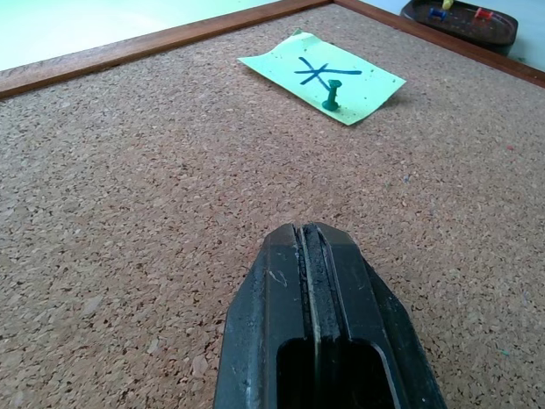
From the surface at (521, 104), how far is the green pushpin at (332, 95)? About 0.117 m.
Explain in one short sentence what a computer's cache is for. A cache stores frequently used data so that it can be accessed more quickly.
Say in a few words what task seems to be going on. Pinning or unpinning a note on a corkboard
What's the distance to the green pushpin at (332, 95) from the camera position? The camera is 0.167 m from the green pushpin at (332, 95).
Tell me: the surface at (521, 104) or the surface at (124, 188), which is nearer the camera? The surface at (124, 188) is nearer.
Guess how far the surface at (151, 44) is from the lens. That's 0.192 m.
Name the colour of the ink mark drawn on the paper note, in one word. Blue
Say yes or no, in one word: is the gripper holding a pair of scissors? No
